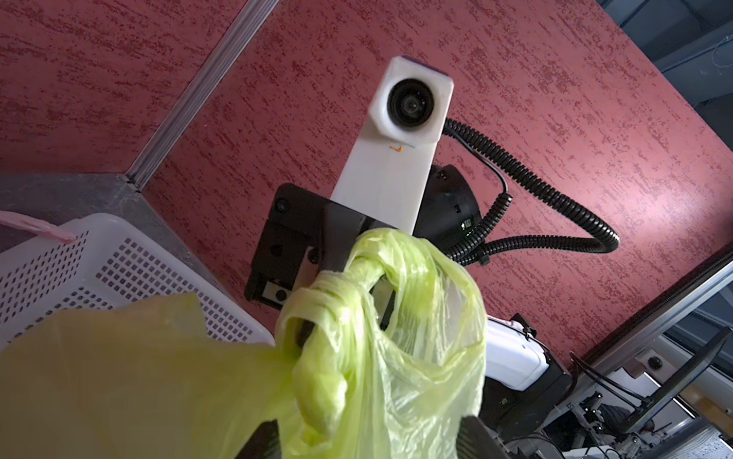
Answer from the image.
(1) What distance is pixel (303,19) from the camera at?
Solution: I'd say 765 mm.
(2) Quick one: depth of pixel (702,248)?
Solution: 686 mm.
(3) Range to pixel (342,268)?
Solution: It's roughly 130 mm from the lens.
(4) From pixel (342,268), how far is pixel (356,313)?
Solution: roughly 25 mm
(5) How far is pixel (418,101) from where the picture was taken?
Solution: 161 mm or so.
